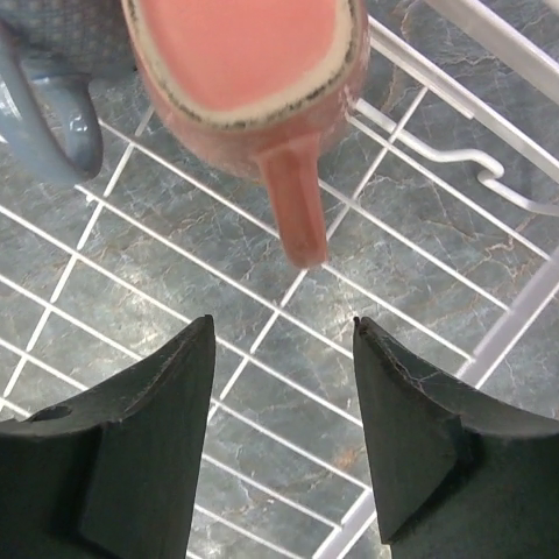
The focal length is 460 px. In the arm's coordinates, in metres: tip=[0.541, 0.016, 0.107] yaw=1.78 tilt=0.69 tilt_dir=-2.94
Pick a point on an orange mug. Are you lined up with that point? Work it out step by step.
Orange mug: pixel (254, 82)
Going straight down, the gripper lands at: (282, 278)
Gap right in the image ~ -0.006 m
Gap up in the image ~ 0.067 m
Image right, in the arm's axes = (cos(yaw), sin(yaw)) = (cos(1.78), sin(1.78)) = (-0.208, 0.978)
Image up, in the arm's axes = (-sin(yaw), cos(yaw)) = (-0.978, -0.208)
Move = gap right * image right + gap up * image up = -0.006 * (-0.208, 0.978) + 0.067 * (-0.978, -0.208) = (-0.064, -0.020) m
Target = tip + move = (0.541, 0.016) + (-0.064, -0.020) = (0.477, -0.004) m
Distance to move = sqrt((-0.064)**2 + (-0.020)**2) = 0.067 m
Lined up (within 0.02 m)? 0.067 >= 0.02, so no
